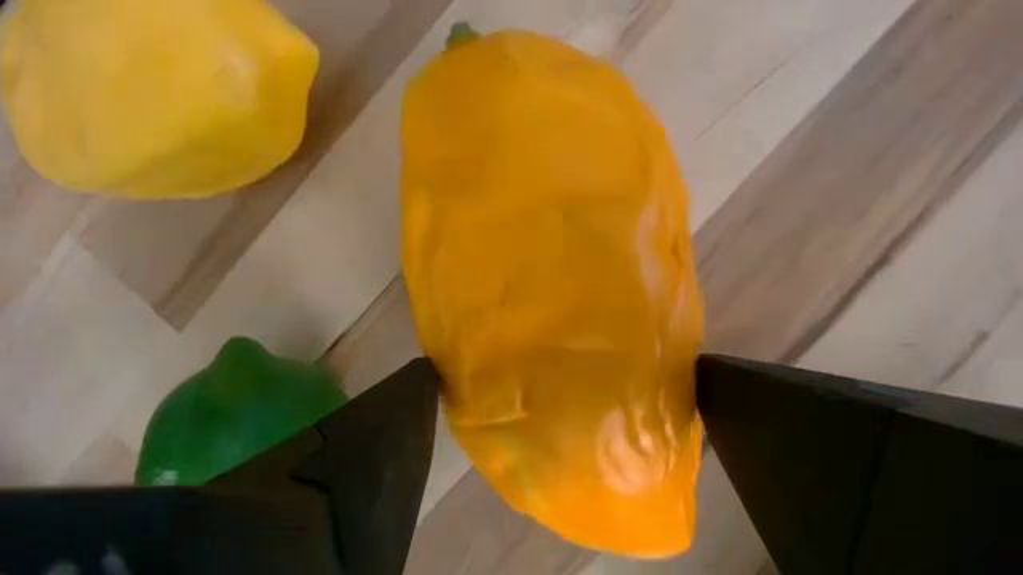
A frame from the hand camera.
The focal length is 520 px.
If the photo were cut vertically halfway between the orange mango and the yellow lemon, would the orange mango be on the left or right piece? Format: JSON
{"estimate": "right"}
Ranked by vertical place in the image, with rank 1 nearest the top edge, which of the green lime or the orange mango has the lower-numbered rank? Format: JSON
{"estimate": "the orange mango"}
If the robot finishes with the green lime and moves on to the orange mango, is its sideways motion in the image to the left or right? Format: JSON
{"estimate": "right"}
After flipping this image so top swaps with bottom, is the green lime on the left or right? Format: JSON
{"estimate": "left"}
